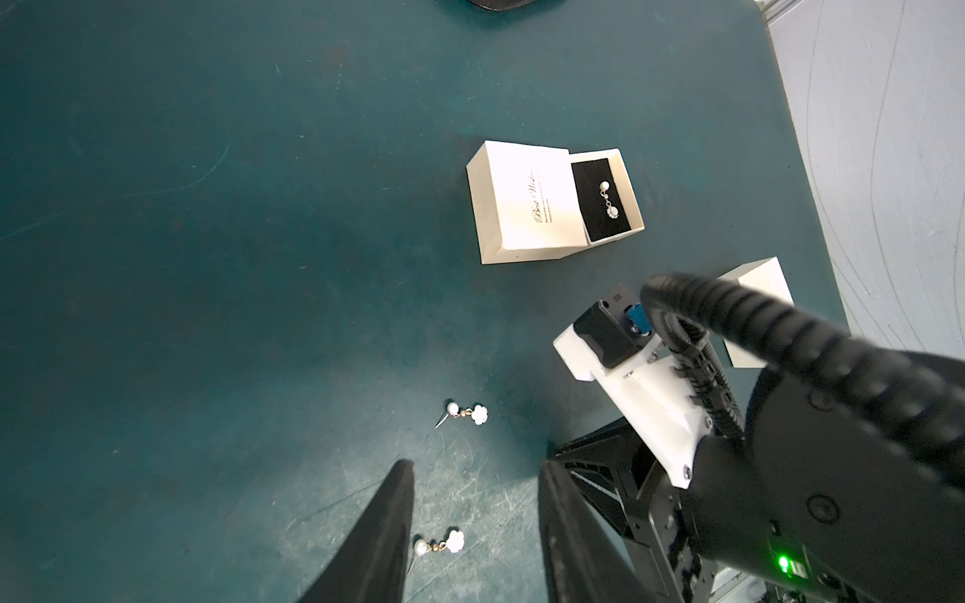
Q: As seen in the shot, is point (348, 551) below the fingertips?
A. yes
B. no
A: A. yes
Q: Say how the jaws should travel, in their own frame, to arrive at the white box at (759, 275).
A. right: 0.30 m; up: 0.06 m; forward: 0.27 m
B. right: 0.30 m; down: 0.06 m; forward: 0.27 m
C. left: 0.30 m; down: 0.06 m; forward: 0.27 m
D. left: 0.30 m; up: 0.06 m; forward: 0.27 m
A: B. right: 0.30 m; down: 0.06 m; forward: 0.27 m
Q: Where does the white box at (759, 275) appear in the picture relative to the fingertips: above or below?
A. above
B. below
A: A. above
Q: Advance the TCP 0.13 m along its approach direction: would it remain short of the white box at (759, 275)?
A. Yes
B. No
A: A. Yes
